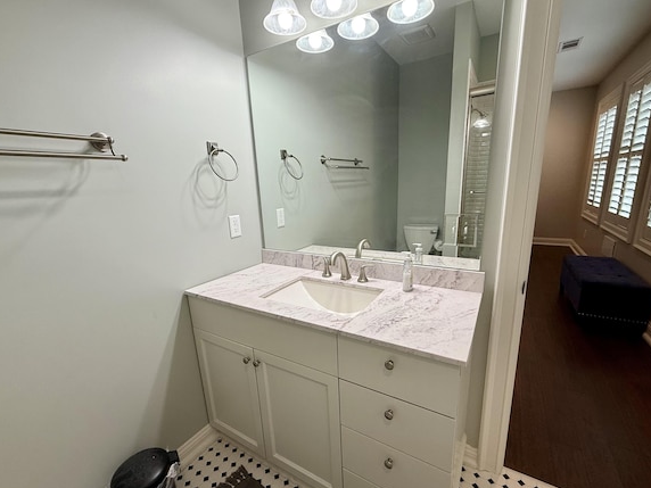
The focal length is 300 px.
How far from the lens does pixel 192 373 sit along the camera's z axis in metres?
1.56

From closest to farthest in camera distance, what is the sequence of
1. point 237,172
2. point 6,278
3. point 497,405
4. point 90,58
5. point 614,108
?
1. point 6,278
2. point 90,58
3. point 497,405
4. point 237,172
5. point 614,108

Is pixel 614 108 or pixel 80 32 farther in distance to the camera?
pixel 614 108

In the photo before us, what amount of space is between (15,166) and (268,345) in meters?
1.04

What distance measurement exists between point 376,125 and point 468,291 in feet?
3.48

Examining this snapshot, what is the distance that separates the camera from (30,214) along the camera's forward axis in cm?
99

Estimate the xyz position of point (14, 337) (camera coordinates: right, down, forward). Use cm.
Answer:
(-101, 31, 97)

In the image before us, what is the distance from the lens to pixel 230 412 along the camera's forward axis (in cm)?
152

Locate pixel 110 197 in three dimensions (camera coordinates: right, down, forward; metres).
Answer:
(-0.84, -0.18, 1.18)

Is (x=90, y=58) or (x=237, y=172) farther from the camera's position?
(x=237, y=172)

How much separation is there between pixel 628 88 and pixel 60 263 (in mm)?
5571

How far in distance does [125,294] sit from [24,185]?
19.7 inches

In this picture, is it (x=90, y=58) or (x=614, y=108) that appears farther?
(x=614, y=108)

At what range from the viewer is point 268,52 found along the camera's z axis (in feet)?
5.56

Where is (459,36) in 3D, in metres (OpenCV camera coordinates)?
(0.59, -0.90, 1.32)

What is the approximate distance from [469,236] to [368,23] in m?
1.14

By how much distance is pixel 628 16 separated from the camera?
270cm

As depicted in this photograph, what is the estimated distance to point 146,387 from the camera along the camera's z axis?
4.41 ft

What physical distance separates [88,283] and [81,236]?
18 cm

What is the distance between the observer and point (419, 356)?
895 millimetres

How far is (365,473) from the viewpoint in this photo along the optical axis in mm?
1096

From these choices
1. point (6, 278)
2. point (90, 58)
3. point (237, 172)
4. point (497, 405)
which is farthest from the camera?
point (237, 172)

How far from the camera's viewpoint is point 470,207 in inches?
54.1
